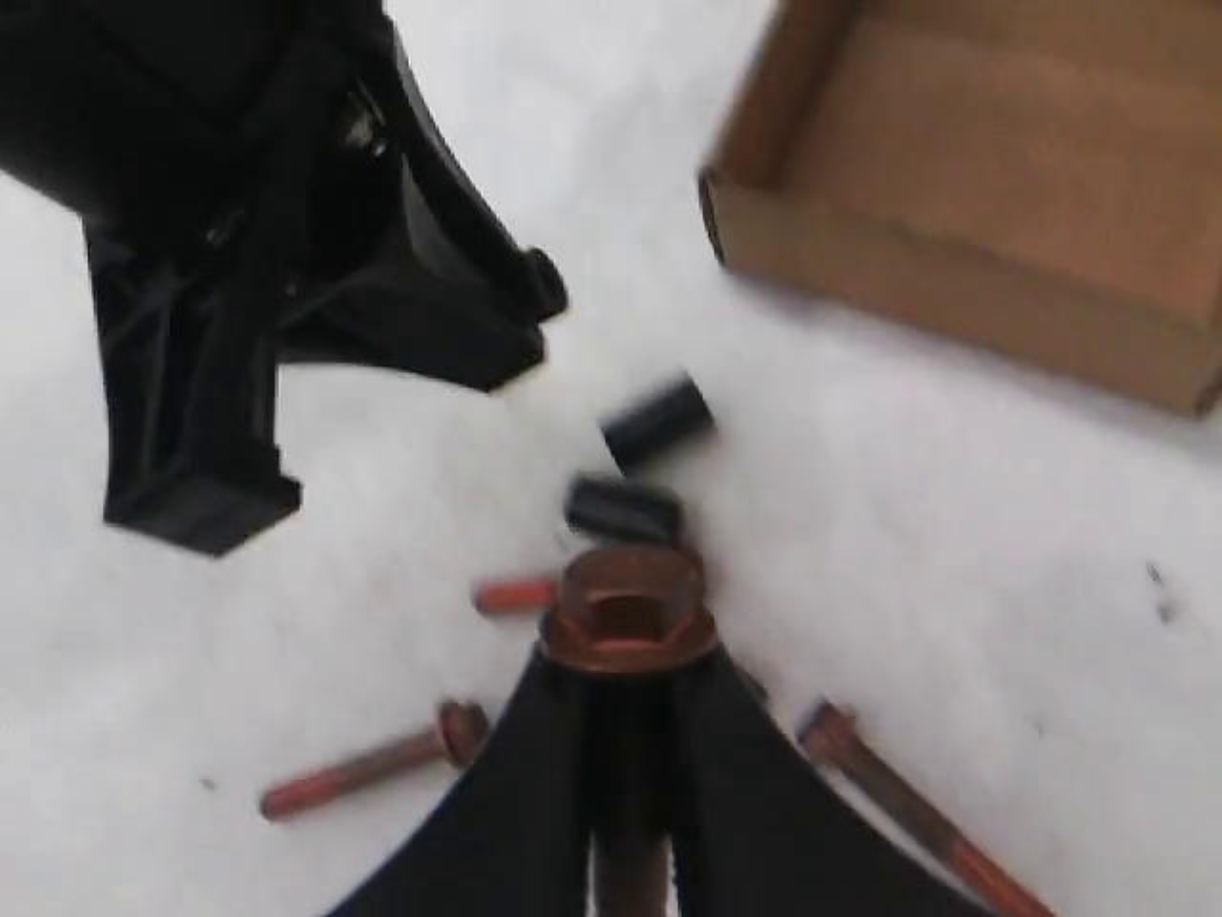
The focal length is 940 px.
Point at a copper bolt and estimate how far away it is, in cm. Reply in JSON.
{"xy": [461, 730], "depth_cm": 26.5}
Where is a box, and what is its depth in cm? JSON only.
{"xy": [990, 172], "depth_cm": 28.7}
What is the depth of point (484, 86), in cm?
33.7
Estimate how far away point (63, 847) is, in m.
0.279
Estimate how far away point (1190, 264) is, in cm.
26.9
